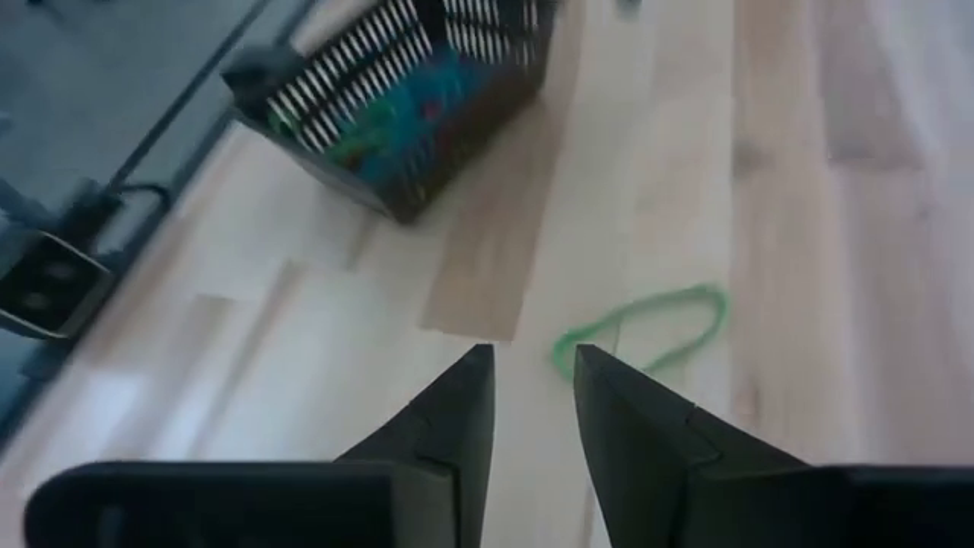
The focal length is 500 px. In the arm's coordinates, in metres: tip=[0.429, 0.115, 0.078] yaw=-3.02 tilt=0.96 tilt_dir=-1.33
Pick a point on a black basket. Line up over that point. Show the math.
Black basket: pixel (306, 98)
Where the gripper would land: (560, 462)
Error right in the image ≈ -0.126 m
Error up in the image ≈ 0.194 m
Image right, in the arm's axes = (cos(yaw), sin(yaw)) = (cos(-3.02), sin(-3.02)) = (-0.993, -0.121)
Image up, in the arm's axes = (-sin(yaw), cos(yaw)) = (0.121, -0.993)
Move = error right · image right + error up · image up = -0.126 · (-0.993, -0.121) + 0.194 · (0.121, -0.993) = (0.149, -0.177) m
New position = tip + move = (0.429, 0.115) + (0.149, -0.177) = (0.578, -0.062) m
Distance to move = √(0.149² + (-0.177)²) = 0.231 m
Lined up already (within 0.02 m)? 0.231 ≥ 0.02, so no
